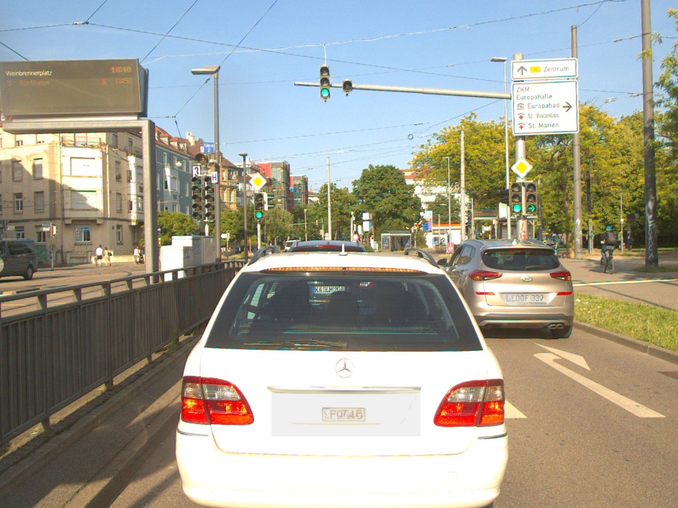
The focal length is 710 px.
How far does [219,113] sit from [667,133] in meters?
17.0

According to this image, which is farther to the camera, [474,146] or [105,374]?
[474,146]

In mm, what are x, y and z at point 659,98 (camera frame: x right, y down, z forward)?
(12054, -5555, 26343)

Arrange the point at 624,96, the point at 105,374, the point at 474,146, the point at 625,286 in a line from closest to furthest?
the point at 105,374, the point at 625,286, the point at 624,96, the point at 474,146

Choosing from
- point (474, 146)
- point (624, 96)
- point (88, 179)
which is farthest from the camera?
point (88, 179)

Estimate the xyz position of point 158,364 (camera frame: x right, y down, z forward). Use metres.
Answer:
(-1.99, 1.16, 7.79)

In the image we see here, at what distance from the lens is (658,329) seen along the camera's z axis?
11.5 meters

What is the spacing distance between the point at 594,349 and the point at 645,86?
2266 centimetres

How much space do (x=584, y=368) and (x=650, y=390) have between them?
4.74ft

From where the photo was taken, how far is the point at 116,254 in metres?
77.5

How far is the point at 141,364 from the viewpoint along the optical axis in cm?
761

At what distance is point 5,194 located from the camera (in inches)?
3020

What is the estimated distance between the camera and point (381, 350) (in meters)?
3.27

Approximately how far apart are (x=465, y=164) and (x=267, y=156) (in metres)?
48.3

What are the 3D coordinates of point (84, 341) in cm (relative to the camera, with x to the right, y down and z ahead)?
(-203, 66, 565)

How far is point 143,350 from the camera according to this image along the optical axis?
7.41 m

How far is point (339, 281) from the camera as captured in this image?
362cm

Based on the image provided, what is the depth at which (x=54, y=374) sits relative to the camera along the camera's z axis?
512 centimetres

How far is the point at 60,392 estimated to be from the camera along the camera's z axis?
5.17m

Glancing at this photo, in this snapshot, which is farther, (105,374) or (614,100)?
(614,100)

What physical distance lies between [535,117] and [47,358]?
16338mm

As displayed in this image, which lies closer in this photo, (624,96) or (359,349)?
(359,349)

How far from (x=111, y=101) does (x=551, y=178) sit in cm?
4532
